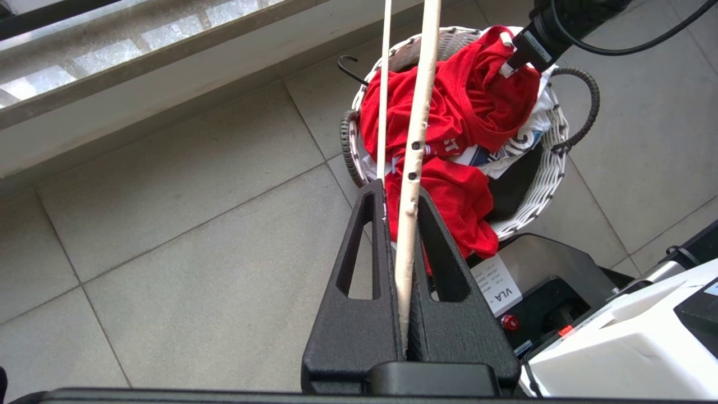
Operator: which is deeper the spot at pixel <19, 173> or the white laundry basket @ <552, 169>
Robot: The spot at pixel <19, 173> sits farther back.
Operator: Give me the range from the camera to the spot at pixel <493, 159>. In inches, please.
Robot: Maybe 23.3 in.
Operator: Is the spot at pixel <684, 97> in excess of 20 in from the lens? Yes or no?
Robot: Yes
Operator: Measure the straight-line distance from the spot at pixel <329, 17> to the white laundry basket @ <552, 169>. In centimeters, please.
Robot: They're about 53.4 cm apart.
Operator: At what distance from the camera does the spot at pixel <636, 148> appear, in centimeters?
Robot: About 105.1 cm.
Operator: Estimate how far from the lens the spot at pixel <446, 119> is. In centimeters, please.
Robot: Somewhere near 53.5 cm.
